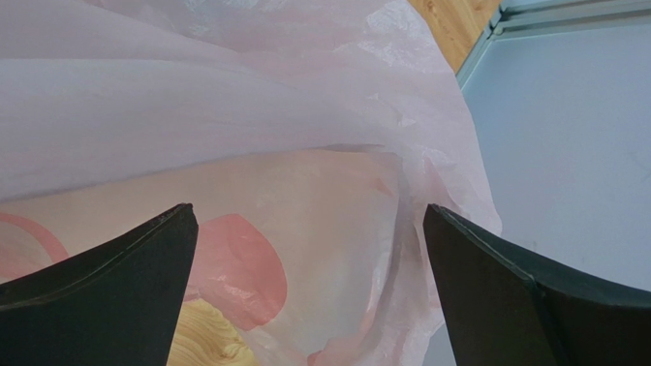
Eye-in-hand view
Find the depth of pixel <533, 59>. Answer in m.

0.504 metres, roughly.

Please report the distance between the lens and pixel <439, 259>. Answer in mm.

It's 137 millimetres away.

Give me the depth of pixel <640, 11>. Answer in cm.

44.3 centimetres or so.

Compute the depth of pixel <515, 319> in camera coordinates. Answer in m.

That's 0.086 metres.

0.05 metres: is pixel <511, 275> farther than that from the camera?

Yes.

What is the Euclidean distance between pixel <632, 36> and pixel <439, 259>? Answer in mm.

Approximately 458 millimetres.

